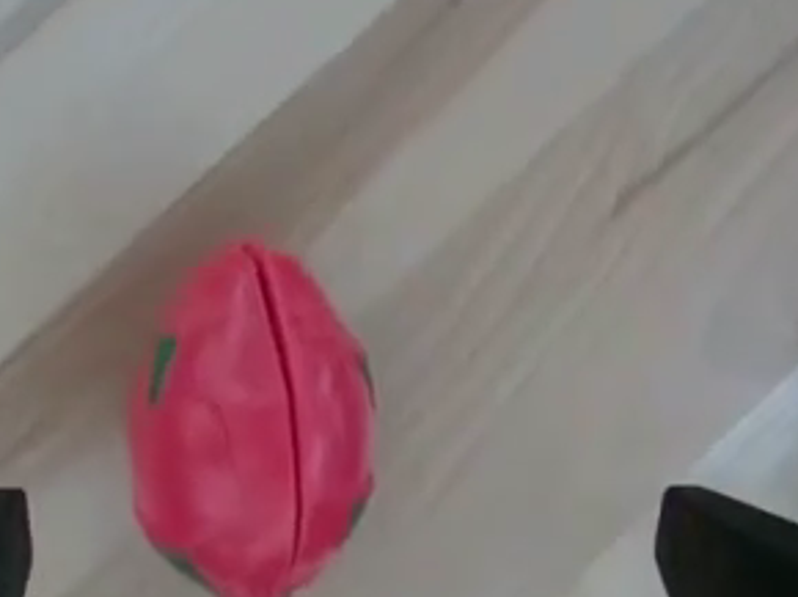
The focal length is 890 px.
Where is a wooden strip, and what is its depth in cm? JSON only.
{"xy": [114, 108], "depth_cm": 17.7}
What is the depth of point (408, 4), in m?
0.187
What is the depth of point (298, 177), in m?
0.189
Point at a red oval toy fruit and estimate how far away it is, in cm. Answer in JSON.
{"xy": [254, 389], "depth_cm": 15.0}
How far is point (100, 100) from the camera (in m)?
0.177
